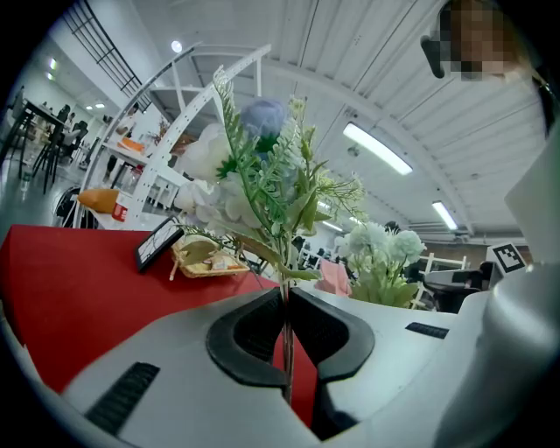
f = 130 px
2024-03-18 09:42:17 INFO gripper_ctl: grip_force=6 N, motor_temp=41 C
Is the spot at pixel (178, 123) nearer the camera than the spot at pixel (381, 198) is? Answer yes or no.
yes
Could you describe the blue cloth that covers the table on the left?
The covering on the left is red rather than blue.
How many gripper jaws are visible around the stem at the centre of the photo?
There are two gripper jaws visible around the stem.
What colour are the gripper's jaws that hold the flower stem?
The gripper's jaws are black.
is the spot at pixel (270, 190) nearer to camera compared to the spot at pixel (316, 114)
Answer yes or no.
yes
What's the depth of the blooms at (248, 144) in this frame (cm)? Roughly is fine. Spell it out.
nine centimetres
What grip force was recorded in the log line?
The recorded grip force was 6 N.
